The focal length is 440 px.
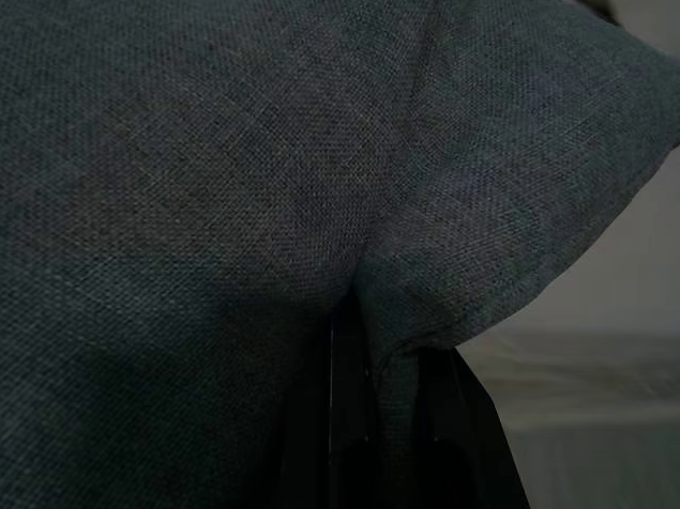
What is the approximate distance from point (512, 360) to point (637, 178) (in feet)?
0.973

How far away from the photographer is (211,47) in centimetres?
7.6

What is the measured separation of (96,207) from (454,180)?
6.0cm

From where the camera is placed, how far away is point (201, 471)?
0.072 metres

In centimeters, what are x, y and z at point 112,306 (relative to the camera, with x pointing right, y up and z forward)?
(-3.3, -0.8, 6.4)

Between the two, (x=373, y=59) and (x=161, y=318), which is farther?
(x=373, y=59)

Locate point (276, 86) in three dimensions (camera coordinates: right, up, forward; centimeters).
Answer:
(-1.1, 3.0, 7.7)

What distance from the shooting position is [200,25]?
0.077 m

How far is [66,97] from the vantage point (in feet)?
0.228

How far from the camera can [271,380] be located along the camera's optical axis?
0.079m

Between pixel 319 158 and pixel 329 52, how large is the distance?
0.071 feet

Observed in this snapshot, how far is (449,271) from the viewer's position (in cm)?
7.0

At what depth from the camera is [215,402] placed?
0.240ft

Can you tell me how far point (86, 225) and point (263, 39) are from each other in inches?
1.76

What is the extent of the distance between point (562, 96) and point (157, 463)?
10.1cm

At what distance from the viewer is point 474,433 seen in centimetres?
6.5

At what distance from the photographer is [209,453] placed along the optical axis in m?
0.072

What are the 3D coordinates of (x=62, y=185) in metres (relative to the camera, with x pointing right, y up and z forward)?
(-0.042, 0.010, 0.065)

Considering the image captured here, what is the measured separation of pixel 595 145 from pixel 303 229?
0.194 ft
